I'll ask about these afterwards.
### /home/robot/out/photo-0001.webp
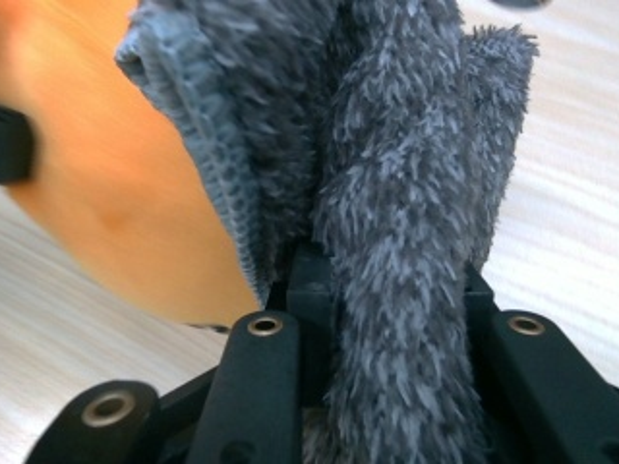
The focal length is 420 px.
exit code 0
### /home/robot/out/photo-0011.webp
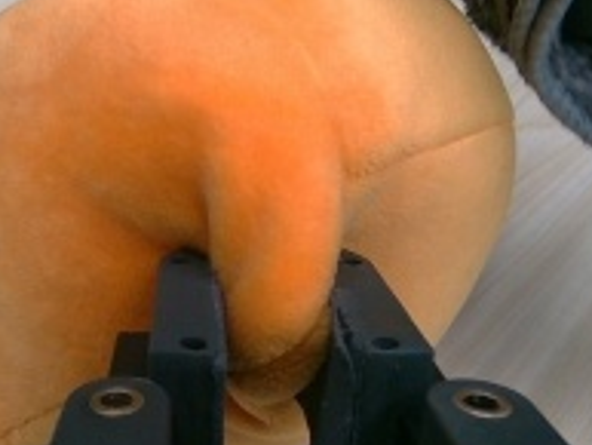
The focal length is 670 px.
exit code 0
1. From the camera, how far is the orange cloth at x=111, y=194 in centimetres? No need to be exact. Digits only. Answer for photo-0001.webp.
12
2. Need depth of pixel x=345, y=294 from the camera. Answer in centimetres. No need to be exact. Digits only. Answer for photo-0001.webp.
7
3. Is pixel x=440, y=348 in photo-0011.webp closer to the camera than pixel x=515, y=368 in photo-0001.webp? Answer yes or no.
no
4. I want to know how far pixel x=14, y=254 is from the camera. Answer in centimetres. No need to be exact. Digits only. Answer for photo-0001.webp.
21
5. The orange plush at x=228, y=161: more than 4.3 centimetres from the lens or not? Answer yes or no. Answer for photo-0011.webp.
yes
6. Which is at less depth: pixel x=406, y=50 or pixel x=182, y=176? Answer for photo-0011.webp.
pixel x=182, y=176
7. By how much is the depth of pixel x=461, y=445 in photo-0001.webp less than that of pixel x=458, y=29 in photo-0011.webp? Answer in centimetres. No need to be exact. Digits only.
6
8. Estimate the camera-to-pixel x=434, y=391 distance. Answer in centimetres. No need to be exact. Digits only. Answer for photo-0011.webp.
7
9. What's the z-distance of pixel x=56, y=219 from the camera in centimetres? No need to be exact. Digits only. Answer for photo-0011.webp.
9
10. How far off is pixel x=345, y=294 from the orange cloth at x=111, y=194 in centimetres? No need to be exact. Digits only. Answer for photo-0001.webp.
8
